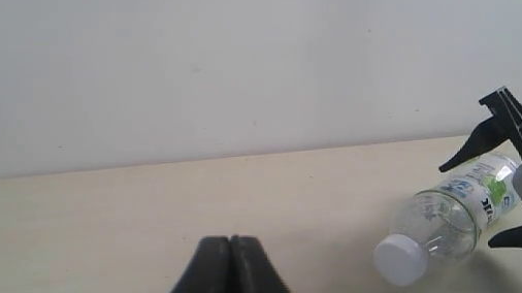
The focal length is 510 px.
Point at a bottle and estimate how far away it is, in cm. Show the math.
Pixel: (438, 227)
Opposite edges: (429, 189), (470, 253)
Size in the image = sqrt((470 - 429)^2 + (253 - 189)^2) = 76 px
True size ≈ 6.3 cm
Depth = focal length * true size / size in the image = 510 * 6.3 / 76 = 42.3 cm
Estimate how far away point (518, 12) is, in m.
0.725
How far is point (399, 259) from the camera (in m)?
0.413
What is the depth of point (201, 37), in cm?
64.3
